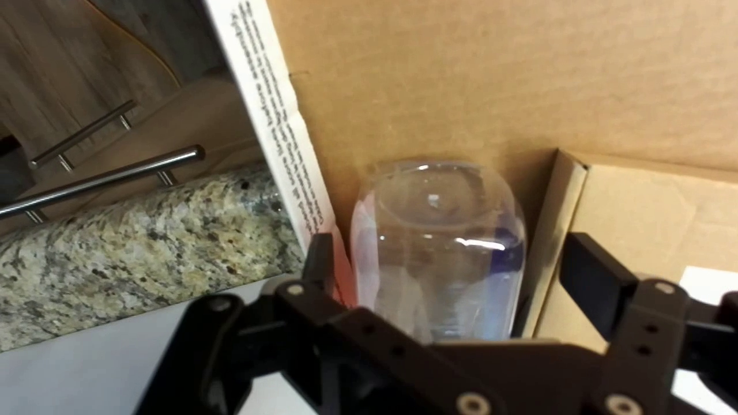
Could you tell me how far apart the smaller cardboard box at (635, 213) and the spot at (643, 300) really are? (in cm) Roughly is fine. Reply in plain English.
Between the smaller cardboard box at (635, 213) and the spot at (643, 300), the distance is 5 cm.

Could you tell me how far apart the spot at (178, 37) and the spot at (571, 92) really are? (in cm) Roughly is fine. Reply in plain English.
Between the spot at (178, 37) and the spot at (571, 92), the distance is 105 cm.

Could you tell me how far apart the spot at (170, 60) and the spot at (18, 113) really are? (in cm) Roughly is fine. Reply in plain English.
Between the spot at (170, 60) and the spot at (18, 113), the distance is 47 cm.

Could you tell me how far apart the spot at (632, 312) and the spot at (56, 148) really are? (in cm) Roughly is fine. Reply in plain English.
Between the spot at (632, 312) and the spot at (56, 148), the distance is 66 cm.

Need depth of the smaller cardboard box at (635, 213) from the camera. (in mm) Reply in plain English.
Seen from the camera, the smaller cardboard box at (635, 213) lies at a depth of 155 mm.

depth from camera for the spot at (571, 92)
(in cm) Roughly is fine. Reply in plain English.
The camera sees the spot at (571, 92) at a depth of 16 cm.

